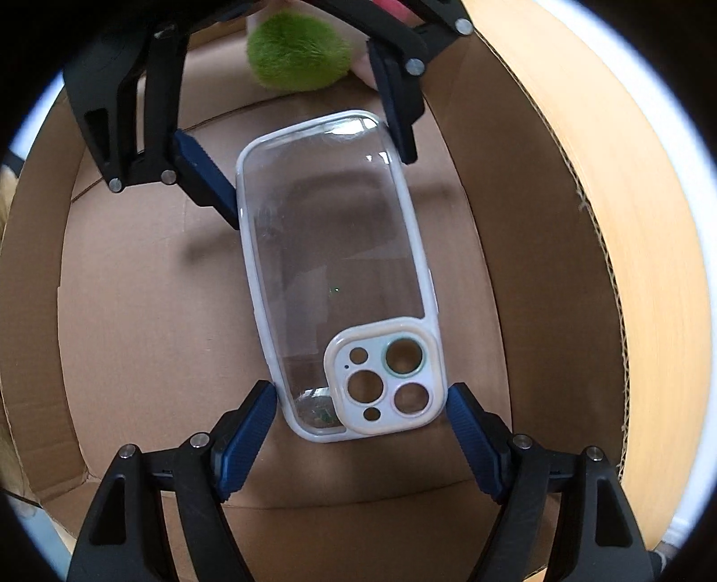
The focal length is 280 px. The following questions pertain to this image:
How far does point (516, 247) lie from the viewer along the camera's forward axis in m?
0.118

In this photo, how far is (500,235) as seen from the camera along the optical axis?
5.03 inches

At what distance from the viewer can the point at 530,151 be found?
86mm

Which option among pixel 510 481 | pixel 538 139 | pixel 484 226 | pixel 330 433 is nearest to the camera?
pixel 510 481

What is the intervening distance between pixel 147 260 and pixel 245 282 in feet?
0.263

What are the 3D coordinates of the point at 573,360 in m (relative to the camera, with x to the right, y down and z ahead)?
(0.089, 0.021, 0.089)

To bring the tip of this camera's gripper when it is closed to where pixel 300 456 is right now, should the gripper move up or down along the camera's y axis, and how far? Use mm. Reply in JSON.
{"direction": "down", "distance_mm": 43}

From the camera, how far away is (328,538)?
0.104m

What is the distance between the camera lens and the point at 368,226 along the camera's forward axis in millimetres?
135

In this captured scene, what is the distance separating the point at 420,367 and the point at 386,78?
0.408 feet

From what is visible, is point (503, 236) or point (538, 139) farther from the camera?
point (503, 236)

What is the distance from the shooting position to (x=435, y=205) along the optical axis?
0.143 metres

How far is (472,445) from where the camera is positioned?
0.083 m

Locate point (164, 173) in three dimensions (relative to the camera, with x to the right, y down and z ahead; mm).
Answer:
(-89, -62, 90)

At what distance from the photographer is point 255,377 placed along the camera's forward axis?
136 millimetres

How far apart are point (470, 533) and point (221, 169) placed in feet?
0.803

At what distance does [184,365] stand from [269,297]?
72 mm

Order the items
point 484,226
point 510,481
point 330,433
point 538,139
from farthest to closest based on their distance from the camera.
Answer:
point 484,226 > point 330,433 > point 538,139 > point 510,481

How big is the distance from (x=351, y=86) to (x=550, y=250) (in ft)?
0.560

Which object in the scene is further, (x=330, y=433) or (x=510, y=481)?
(x=330, y=433)

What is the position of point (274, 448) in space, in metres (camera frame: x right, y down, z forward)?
(-0.048, 0.076, 0.134)

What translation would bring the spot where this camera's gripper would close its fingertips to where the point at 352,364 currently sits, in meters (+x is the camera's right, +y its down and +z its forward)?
(-0.004, -0.014, -0.017)

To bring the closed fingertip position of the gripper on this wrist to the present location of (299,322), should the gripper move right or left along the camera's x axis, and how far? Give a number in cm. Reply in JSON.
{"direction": "left", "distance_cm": 3.0}

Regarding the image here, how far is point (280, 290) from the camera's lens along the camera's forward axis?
0.128 m

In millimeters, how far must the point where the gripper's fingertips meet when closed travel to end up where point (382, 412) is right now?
22

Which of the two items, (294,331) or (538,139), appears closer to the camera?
(538,139)

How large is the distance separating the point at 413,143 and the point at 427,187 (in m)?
0.034
